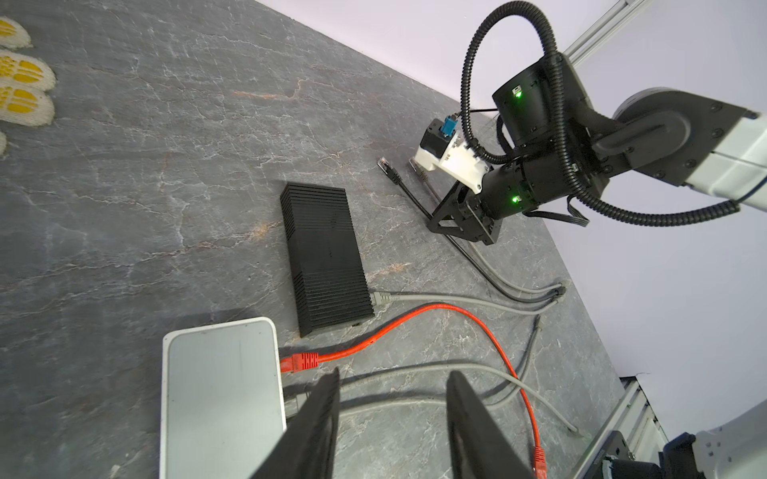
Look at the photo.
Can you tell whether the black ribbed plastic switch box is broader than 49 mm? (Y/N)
Y

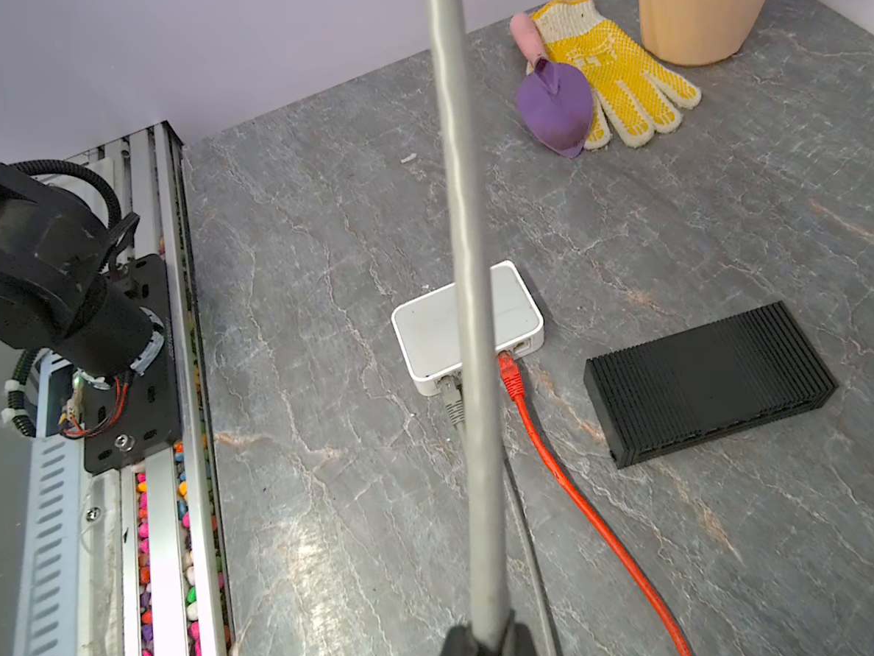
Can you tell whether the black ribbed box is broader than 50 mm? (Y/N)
Y

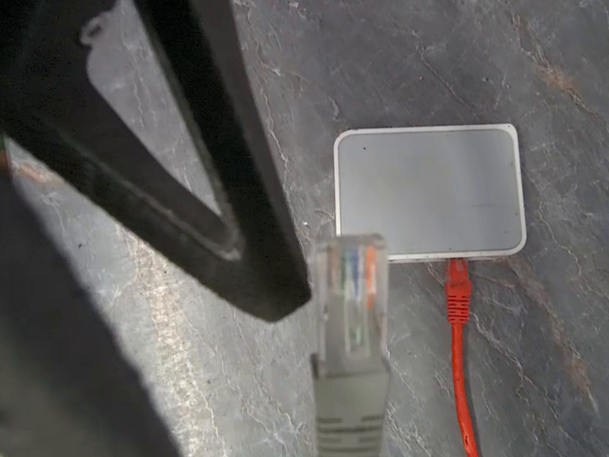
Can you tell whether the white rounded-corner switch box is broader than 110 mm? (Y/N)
N

